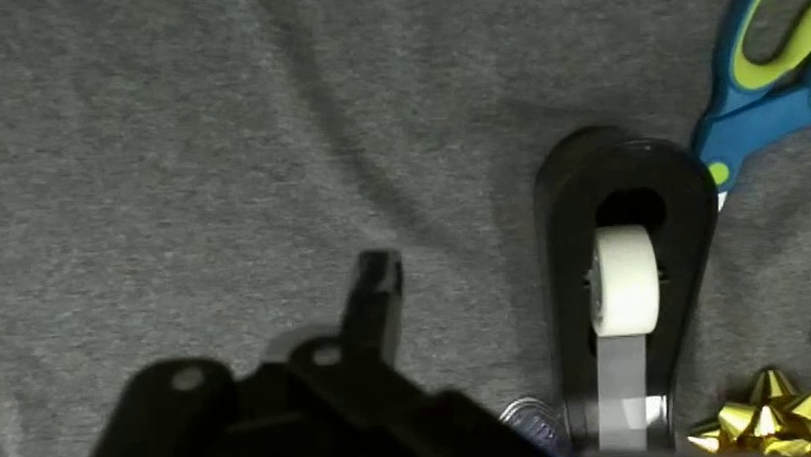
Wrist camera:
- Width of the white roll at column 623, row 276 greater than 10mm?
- Yes.
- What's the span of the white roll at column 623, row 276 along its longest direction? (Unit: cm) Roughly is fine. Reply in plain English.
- At full length, the white roll at column 623, row 276 measures close to 4cm.
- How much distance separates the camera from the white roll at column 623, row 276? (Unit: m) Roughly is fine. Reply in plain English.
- The camera sees the white roll at column 623, row 276 at a depth of 0.28m.
